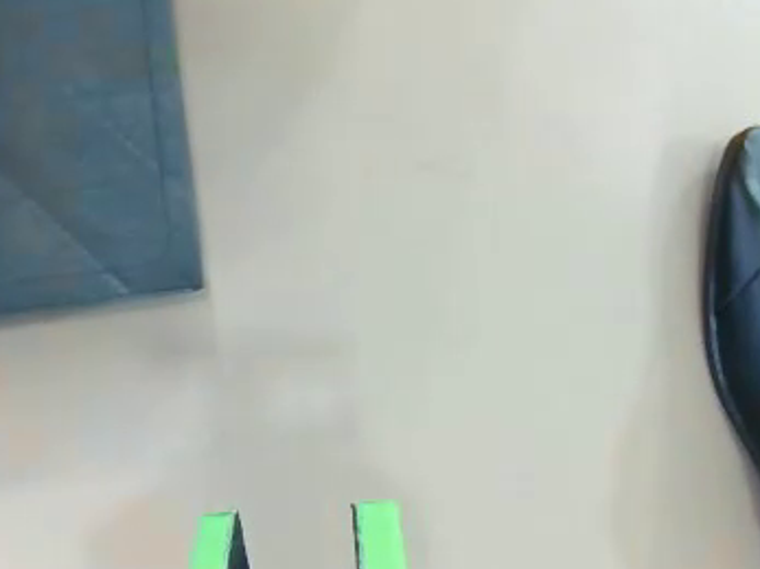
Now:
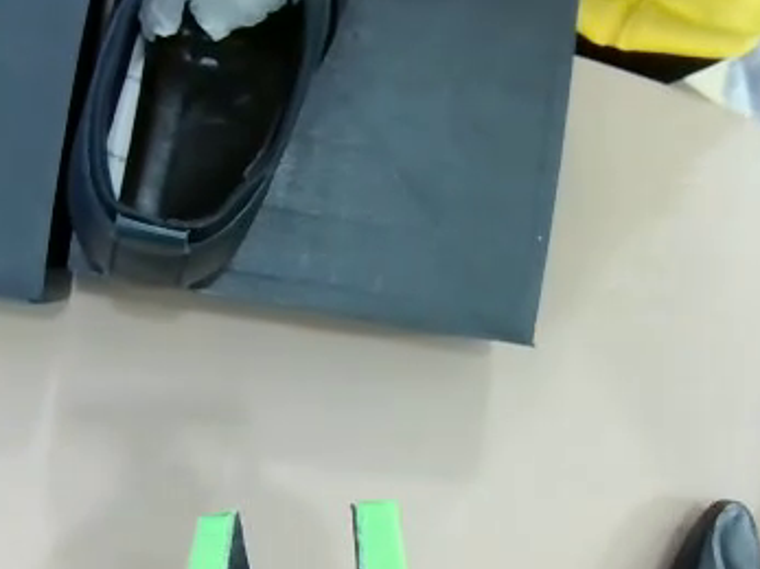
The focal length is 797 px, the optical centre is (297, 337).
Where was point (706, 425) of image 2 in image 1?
[538, 303]
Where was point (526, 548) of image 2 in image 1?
[316, 518]
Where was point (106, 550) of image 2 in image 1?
out of view
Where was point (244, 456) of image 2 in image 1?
out of view
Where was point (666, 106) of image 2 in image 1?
out of view
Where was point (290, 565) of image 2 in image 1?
out of view
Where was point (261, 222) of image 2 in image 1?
out of view
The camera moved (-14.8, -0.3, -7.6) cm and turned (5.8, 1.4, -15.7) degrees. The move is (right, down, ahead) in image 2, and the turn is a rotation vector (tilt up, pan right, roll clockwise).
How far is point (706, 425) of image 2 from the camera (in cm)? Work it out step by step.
Same point in image 1: (538, 303)
Lens distortion: too large to triangulate
Depth by eye: about 43.4 cm
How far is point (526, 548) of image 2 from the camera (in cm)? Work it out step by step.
Same point in image 1: (316, 518)
Lens distortion: too large to triangulate
Depth by eye: about 40.1 cm
